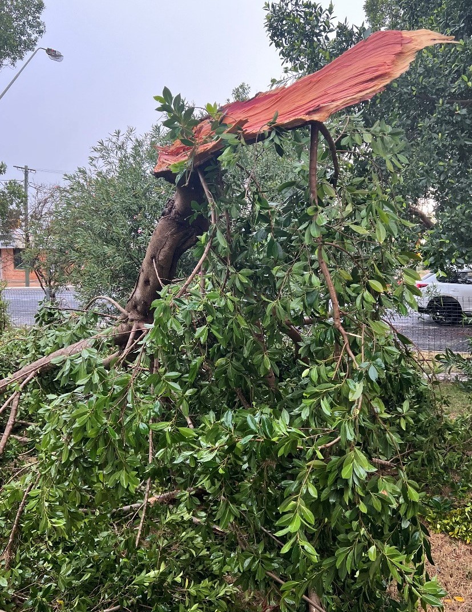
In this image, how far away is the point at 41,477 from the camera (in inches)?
51.1

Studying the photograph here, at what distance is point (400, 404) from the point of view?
2076 millimetres

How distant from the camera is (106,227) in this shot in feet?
14.2

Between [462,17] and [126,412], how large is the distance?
12.2 ft

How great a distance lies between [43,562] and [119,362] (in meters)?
1.04

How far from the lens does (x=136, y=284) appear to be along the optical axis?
2.20m

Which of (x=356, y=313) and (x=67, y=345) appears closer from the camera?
(x=356, y=313)

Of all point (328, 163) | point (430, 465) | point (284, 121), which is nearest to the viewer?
point (284, 121)

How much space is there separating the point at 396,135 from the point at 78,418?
122cm

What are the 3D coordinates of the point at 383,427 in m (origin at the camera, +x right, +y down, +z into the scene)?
(0.39, 0.32, 1.13)

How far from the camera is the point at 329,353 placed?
1449mm

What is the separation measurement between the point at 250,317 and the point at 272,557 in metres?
0.78

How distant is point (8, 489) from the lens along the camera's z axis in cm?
135

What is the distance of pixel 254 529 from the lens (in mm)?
1388

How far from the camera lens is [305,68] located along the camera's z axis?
371cm

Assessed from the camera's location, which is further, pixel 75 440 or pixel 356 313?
pixel 356 313

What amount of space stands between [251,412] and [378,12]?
221 inches

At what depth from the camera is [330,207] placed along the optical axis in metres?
1.48

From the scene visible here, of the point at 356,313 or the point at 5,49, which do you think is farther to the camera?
the point at 5,49

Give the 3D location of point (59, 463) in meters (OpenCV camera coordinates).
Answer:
(-0.52, 0.46, 1.25)

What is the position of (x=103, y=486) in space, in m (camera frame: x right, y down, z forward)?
(-0.41, 0.57, 1.33)

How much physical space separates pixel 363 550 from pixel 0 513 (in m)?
1.61

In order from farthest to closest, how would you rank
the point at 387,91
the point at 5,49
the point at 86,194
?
the point at 5,49
the point at 86,194
the point at 387,91
